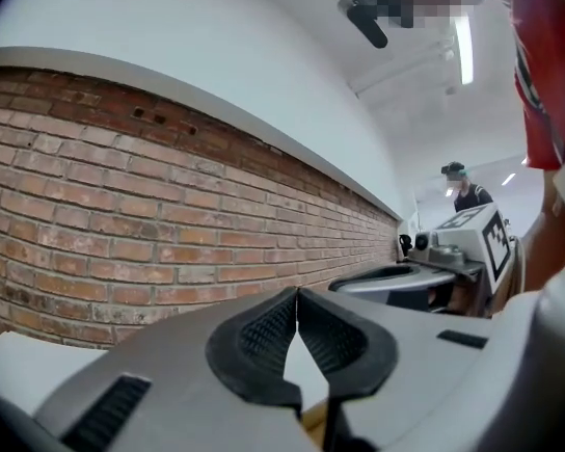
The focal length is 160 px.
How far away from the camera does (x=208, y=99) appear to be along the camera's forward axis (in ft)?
1.269

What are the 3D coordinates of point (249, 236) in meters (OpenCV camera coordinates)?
(-0.122, 0.040, 0.585)

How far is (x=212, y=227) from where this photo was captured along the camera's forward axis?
49.8 cm

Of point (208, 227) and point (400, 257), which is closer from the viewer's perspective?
point (208, 227)

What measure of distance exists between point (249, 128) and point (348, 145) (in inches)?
30.59

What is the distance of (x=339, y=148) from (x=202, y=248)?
2.994ft

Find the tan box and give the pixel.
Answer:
(316, 420)

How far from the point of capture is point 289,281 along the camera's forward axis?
69.0 cm

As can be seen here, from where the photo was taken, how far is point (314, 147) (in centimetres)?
68.3

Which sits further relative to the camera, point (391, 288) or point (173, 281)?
point (173, 281)

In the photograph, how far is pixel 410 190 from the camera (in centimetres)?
228.9

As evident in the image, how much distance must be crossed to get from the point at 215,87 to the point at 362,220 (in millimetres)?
1398

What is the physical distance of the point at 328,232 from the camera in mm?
931

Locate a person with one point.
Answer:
(464,182)

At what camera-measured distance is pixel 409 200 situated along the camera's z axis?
2343mm

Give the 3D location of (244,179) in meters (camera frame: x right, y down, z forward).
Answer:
(-0.150, -0.181, 0.592)

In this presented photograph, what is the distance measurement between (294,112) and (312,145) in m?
0.179

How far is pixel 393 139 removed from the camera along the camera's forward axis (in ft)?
8.274
